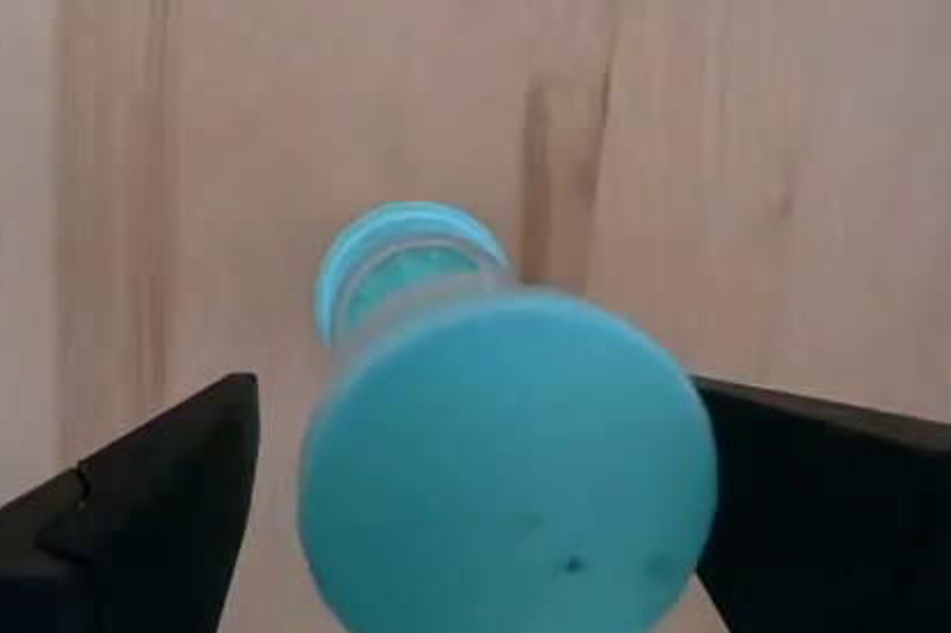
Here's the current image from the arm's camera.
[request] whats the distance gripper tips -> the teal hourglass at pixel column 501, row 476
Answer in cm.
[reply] around 4.2 cm
